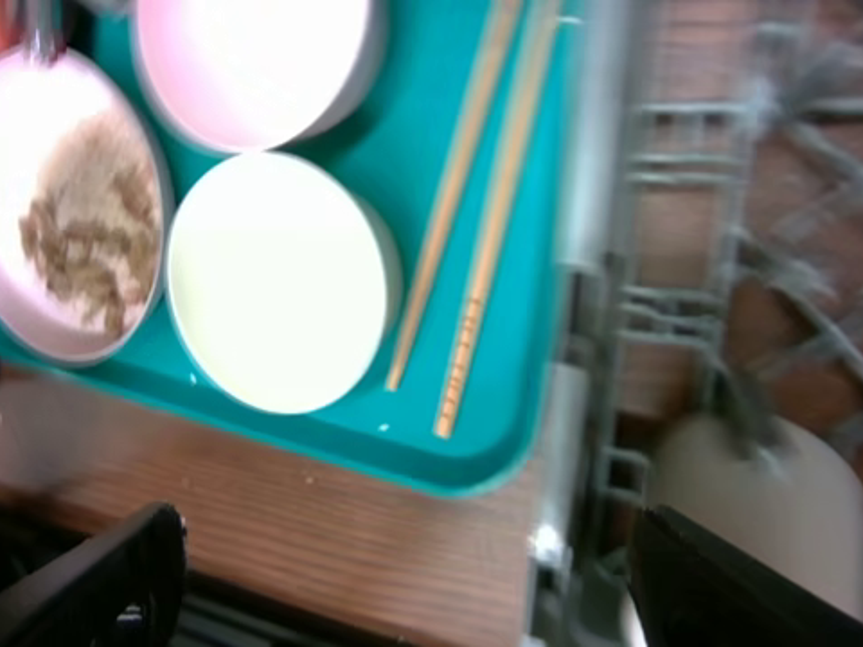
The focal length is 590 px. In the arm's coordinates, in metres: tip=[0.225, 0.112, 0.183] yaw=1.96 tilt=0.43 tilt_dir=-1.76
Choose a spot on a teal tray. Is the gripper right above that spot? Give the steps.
Teal tray: at (382, 151)
Going straight down, the gripper lands at: (556, 325)
Gap right in the picture ≈ -0.088 m
Gap up in the picture ≈ 0.078 m
Picture right, in the arm's axes = (cos(yaw), sin(yaw)) = (cos(1.96), sin(1.96)) = (-0.379, 0.925)
Picture up, in the arm's axes = (-sin(yaw), cos(yaw)) = (-0.925, -0.379)
Move = gap right * picture right + gap up * picture up = -0.088 * (-0.379, 0.925) + 0.078 * (-0.925, -0.379) = (-0.039, -0.111) m
Target = tip + move = (0.225, 0.112) + (-0.039, -0.111) = (0.186, 0.001) m
Distance to move = sqrt((-0.039)^2 + (-0.111)^2) = 0.118 m
Lined up (within 0.02 m)? 0.118 >= 0.02, so no
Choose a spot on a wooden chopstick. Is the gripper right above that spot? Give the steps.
Wooden chopstick: at (450, 191)
Going straight down, the gripper lands at: (556, 325)
Gap right in the picture ≈ -0.051 m
Gap up in the picture ≈ 0.059 m
Picture right, in the arm's axes = (cos(yaw), sin(yaw)) = (cos(1.96), sin(1.96)) = (-0.379, 0.925)
Picture up, in the arm's axes = (-sin(yaw), cos(yaw)) = (-0.925, -0.379)
Move = gap right * picture right + gap up * picture up = -0.051 * (-0.379, 0.925) + 0.059 * (-0.925, -0.379) = (-0.035, -0.070) m
Target = tip + move = (0.225, 0.112) + (-0.035, -0.070) = (0.190, 0.042) m
Distance to move = sqrt((-0.035)^2 + (-0.070)^2) = 0.078 m
Lined up (within 0.02 m)? 0.078 >= 0.02, so no
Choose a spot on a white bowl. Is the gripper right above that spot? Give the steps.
White bowl: at (286, 281)
Going straight down, the gripper lands at: (556, 325)
Gap right in the picture ≈ -0.114 m
Gap up in the picture ≈ 0.019 m
Picture right, in the arm's axes = (cos(yaw), sin(yaw)) = (cos(1.96), sin(1.96)) = (-0.379, 0.925)
Picture up, in the arm's axes = (-sin(yaw), cos(yaw)) = (-0.925, -0.379)
Move = gap right * picture right + gap up * picture up = -0.114 * (-0.379, 0.925) + 0.019 * (-0.925, -0.379) = (0.026, -0.113) m
Target = tip + move = (0.225, 0.112) + (0.026, -0.113) = (0.251, -0.001) m
Distance to move = sqrt(0.026^2 + (-0.113)^2) = 0.116 m
Lined up (within 0.02 m)? 0.116 >= 0.02, so no
